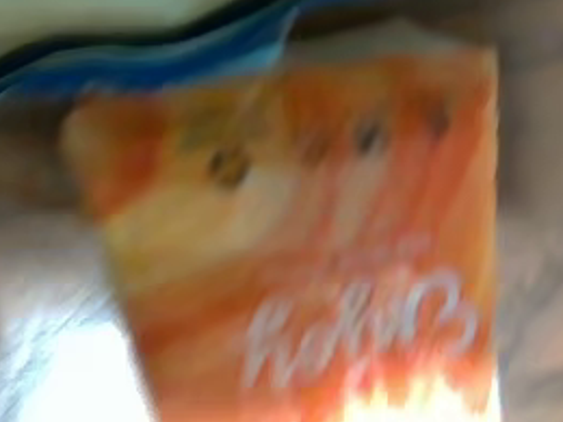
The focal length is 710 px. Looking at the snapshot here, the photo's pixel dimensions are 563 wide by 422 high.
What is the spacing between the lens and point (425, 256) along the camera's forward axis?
4.06 inches

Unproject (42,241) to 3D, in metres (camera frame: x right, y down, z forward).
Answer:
(-0.037, 0.005, 0.111)

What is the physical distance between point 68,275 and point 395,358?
5.3 centimetres

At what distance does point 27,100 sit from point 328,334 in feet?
0.183

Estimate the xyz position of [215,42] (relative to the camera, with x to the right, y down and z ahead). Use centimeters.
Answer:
(-0.9, -2.4, 10.1)

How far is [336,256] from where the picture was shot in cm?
10.1

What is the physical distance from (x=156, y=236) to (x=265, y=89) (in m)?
0.025

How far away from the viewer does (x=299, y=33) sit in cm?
10.6

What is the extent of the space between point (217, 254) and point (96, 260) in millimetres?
25

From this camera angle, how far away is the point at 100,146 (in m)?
0.097

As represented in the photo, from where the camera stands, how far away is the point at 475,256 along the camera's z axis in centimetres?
10.5

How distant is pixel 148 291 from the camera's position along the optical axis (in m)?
0.101

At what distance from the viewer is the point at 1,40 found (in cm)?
10.0

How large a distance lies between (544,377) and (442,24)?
73mm

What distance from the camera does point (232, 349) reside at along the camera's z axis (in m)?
0.103

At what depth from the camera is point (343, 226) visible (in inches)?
3.95

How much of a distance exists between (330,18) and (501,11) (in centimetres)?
2.8

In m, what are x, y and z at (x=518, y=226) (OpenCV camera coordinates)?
(0.043, 0.003, 0.125)
